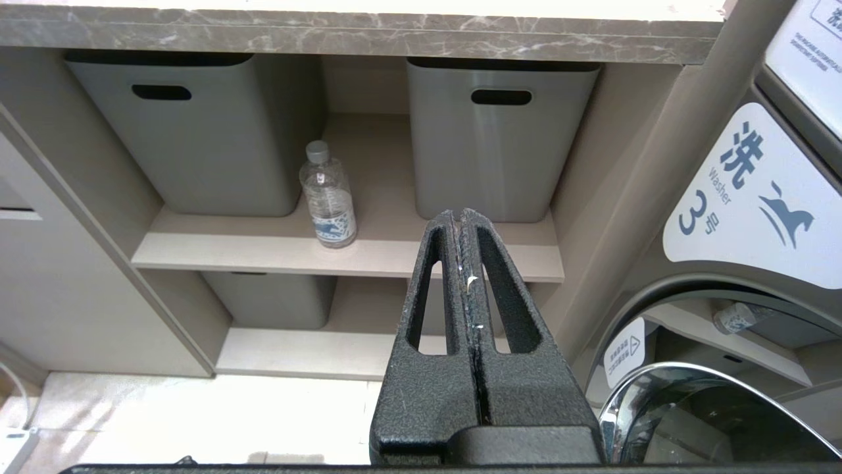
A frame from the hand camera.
(1) The bottle at pixel 323,176 less wide than 10 cm?
Solution: yes
(2) From where this photo was taken, how far away is the bottle at pixel 323,176?
Solution: about 63.8 cm
